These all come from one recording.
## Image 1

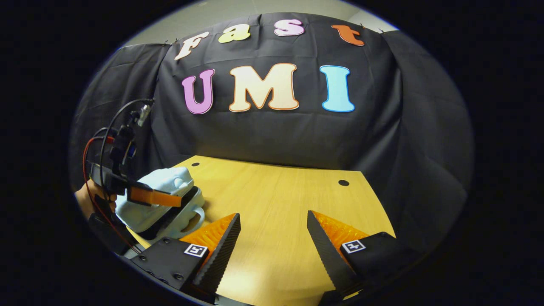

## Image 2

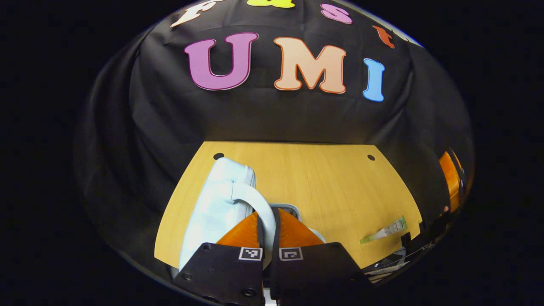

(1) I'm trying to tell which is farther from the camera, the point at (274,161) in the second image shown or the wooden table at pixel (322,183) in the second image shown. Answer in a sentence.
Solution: The point at (274,161) in the second image shown is more distant.
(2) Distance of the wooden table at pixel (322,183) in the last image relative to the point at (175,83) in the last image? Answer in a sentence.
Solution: I get 33.2 inches.
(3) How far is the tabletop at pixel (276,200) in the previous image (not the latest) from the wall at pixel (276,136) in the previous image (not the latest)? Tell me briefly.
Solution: About 15.1 inches.
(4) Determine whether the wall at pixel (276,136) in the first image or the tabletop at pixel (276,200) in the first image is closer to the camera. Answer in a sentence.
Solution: The tabletop is closer.
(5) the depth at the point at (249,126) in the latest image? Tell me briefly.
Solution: 25.5 inches from the camera.
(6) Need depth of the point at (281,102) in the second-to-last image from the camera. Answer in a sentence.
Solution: The depth is 25.7 inches.
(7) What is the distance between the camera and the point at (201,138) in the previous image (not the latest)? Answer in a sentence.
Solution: The depth is 31.2 inches.
